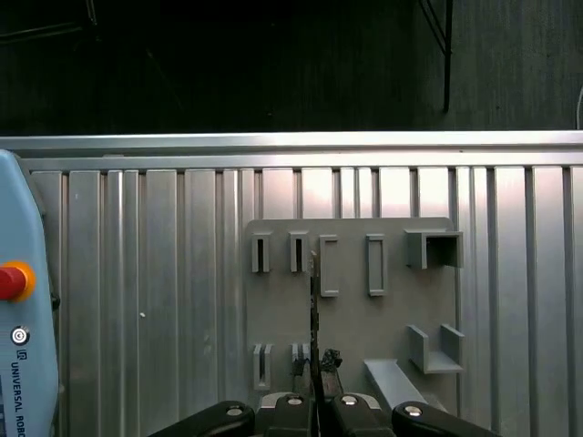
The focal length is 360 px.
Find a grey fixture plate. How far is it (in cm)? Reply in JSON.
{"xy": [351, 319], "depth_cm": 35.6}
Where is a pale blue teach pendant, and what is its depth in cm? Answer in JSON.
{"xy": [18, 301], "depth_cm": 32.3}
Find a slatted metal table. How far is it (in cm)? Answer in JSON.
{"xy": [165, 274], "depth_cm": 36.3}
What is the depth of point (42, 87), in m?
1.19
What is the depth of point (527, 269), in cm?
36.6
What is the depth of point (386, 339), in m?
0.36
